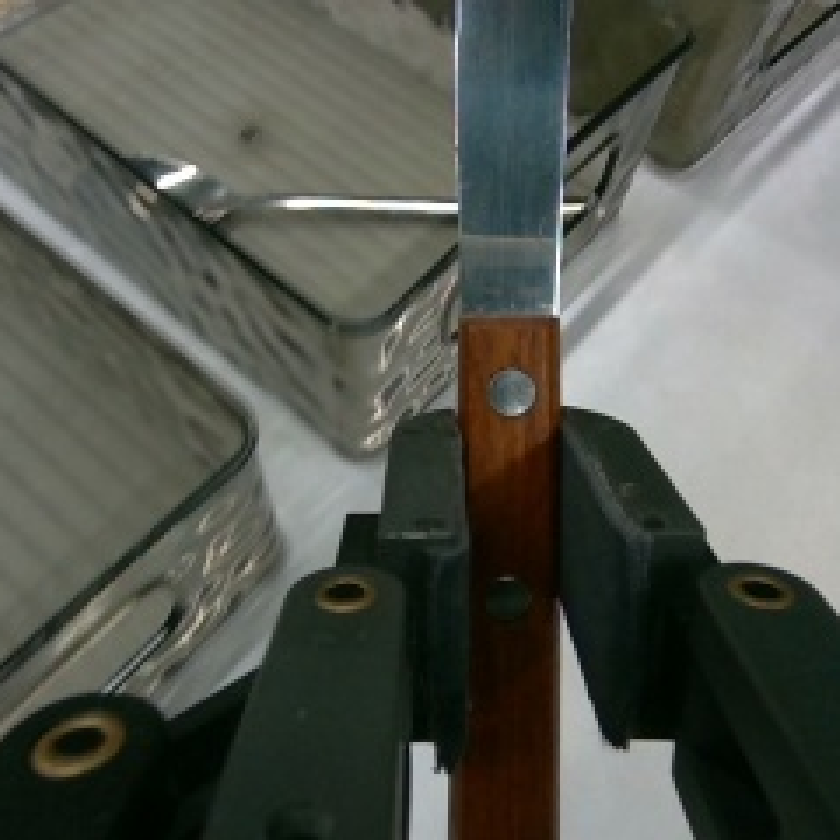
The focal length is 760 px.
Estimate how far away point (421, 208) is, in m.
0.286
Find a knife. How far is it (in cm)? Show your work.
Position in the image: (512, 519)
Edge pixels: (461, 419), (559, 420)
Apparent size = sqrt((559 - 461)^2 + (420 - 419)^2) = 98 px
Real size: about 1.2 cm
Distance from the camera = focal length * real size / apparent size = 760 * 1.2 / 98 = 9.3 cm
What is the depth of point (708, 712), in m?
0.069
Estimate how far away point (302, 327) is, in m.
0.181
